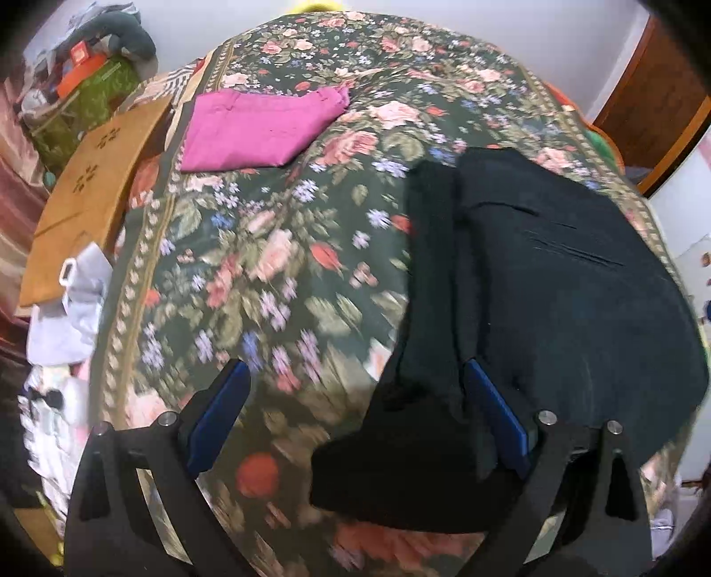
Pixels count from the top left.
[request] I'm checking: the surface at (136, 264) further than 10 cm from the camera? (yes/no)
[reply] Yes.
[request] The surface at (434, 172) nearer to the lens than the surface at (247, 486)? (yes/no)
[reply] No.
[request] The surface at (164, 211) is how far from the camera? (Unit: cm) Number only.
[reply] 24.5
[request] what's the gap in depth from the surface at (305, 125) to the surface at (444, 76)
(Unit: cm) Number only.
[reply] 6.3
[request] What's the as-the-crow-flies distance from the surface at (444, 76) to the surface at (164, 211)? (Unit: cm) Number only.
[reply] 50.2
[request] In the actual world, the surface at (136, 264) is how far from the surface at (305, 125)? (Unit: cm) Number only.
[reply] 26.6
